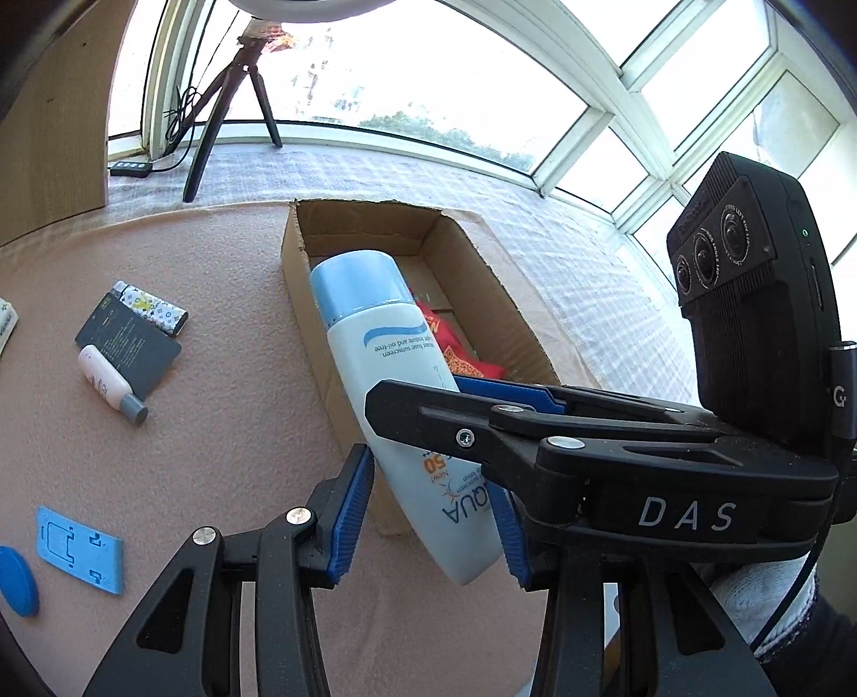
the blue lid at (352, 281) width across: 1.4 inches.
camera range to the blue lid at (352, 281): 4.6 inches.
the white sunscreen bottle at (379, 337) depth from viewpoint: 4.5 inches.
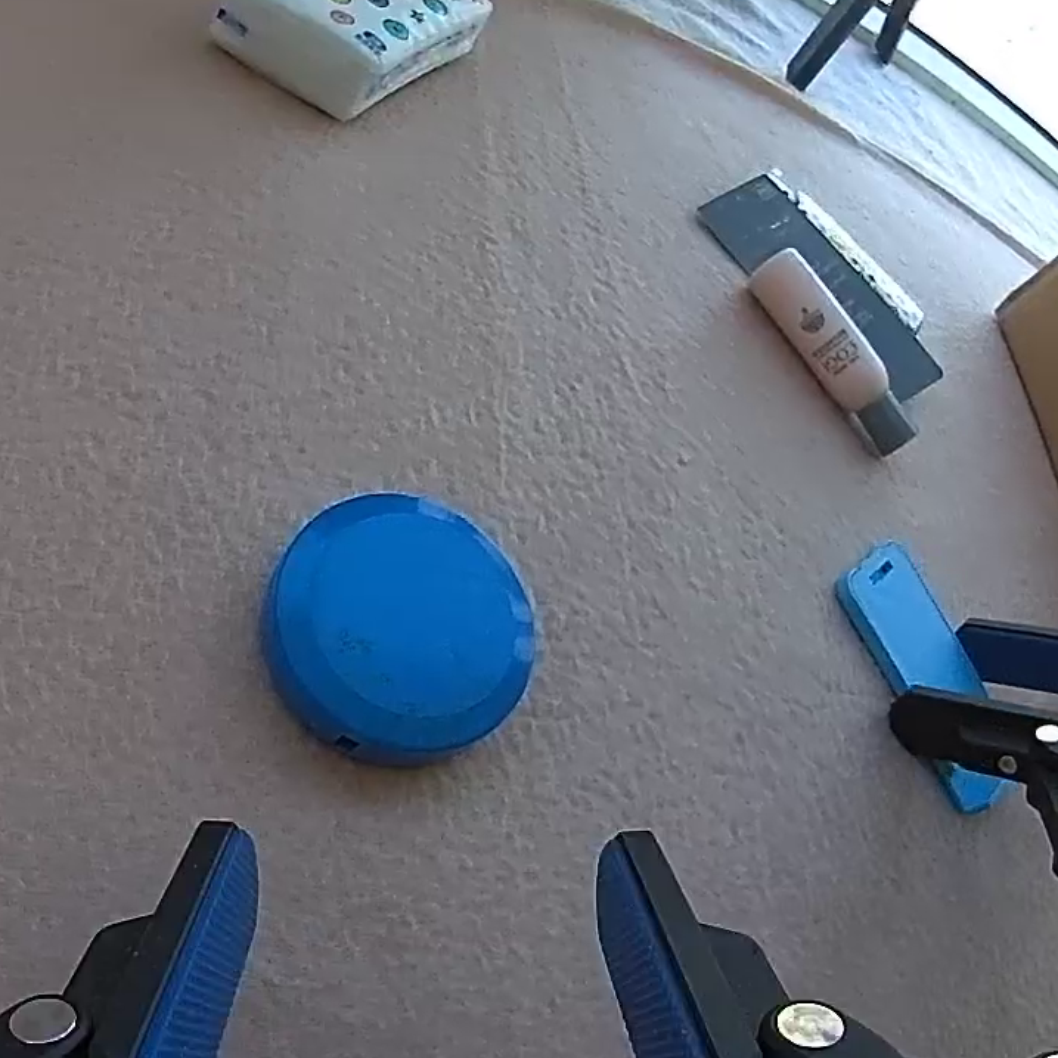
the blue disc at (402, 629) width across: 1.9 inches.
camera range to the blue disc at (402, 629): 6.2 inches.
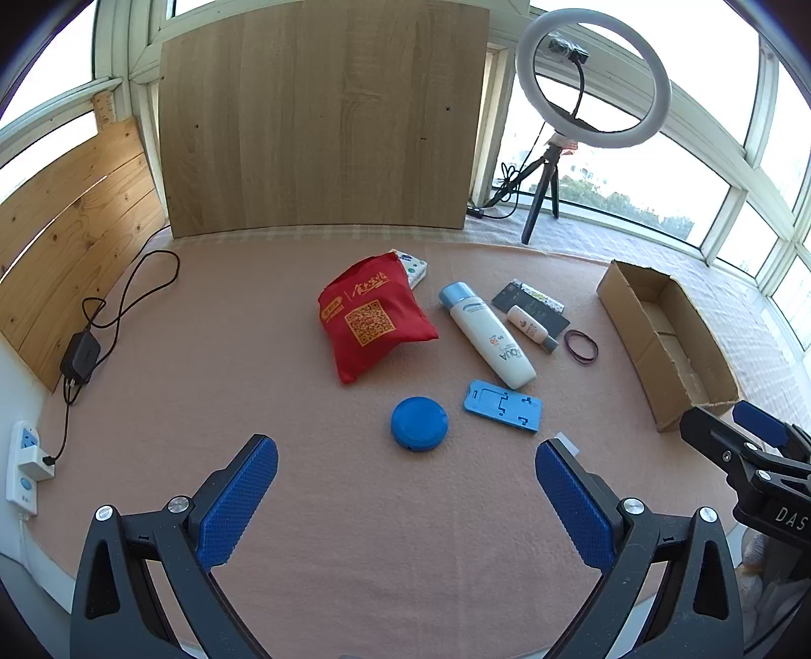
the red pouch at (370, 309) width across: 3.6 inches.
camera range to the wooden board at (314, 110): 14.0 inches.
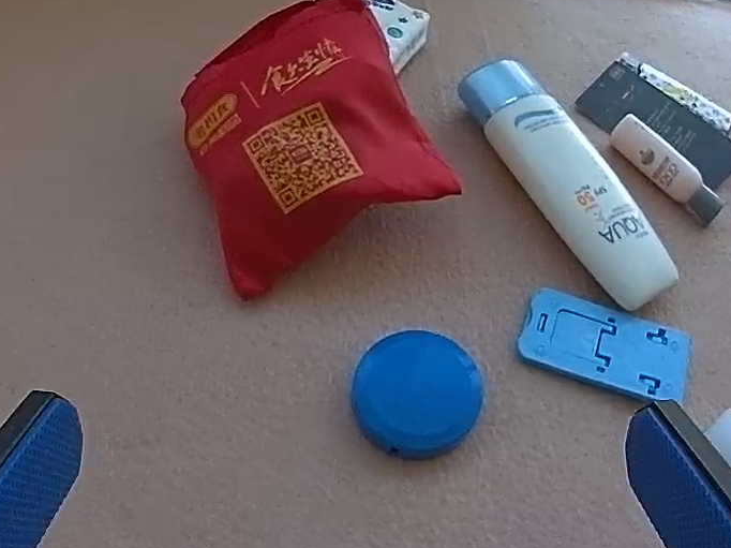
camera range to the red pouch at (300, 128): 10.4 inches.
